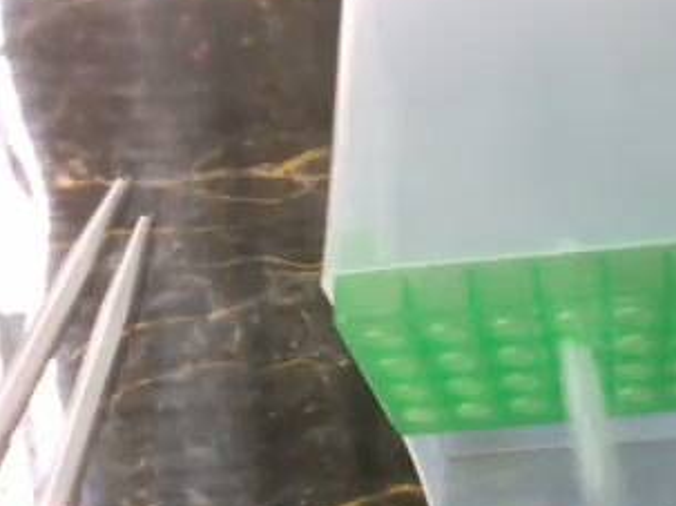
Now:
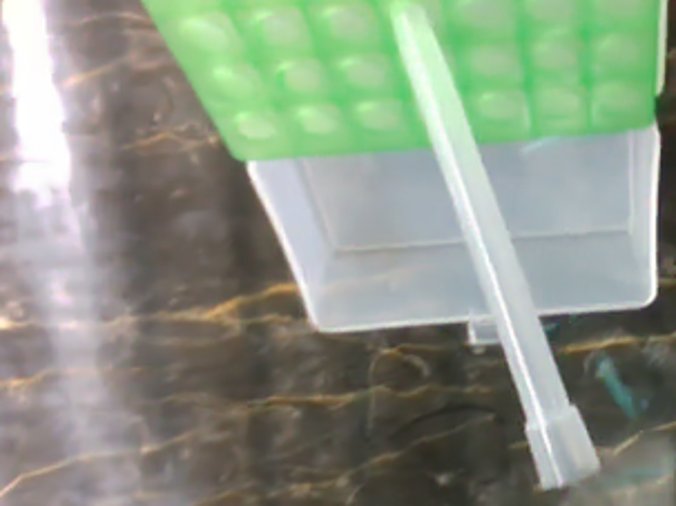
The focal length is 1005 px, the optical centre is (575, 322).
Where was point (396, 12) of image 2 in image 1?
[564, 349]
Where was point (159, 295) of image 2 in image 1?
[289, 497]
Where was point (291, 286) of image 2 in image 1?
[409, 491]
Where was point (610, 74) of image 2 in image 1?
out of view
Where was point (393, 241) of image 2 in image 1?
[503, 448]
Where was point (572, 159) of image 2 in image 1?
hidden
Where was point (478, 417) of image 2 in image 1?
out of view
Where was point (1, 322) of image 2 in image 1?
out of view
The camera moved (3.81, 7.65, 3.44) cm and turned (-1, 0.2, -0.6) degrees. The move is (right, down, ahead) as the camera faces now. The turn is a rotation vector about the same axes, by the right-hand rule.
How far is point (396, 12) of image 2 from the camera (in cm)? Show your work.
In image 1: (564, 349)
Lens distortion: small
Without the rotation = (564, 349) rotated by (1, -0.2, 0.6) degrees = (560, 331)
Shift in y = 331 - 12 = 319 px
Pixels from centre = 331 - 322 = 9 px
Depth = (focal length × move down - pixels from centre × move ahead) / shift = (1005 × 7.65 - 9 × 3.44) / 319 = (7688.25 - 30.96) / 319 = 7657.29 / 319 = 24.0 cm
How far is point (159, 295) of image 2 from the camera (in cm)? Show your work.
In image 1: (289, 497)
Lens distortion: small
Without the rotation = (289, 497) rotated by (1, -0.2, 0.6) degrees = (284, 476)
Shift in y = 476 - 295 = 181 px
Pixels from centre = 476 - 322 = 154 px
Depth = (focal length × move down - pixels from centre × move ahead) / shift = (1005 × 7.65 - 154 × 3.44) / 181 = (7688.25 - 529.76) / 181 = 7158.49 / 181 = 39.5 cm
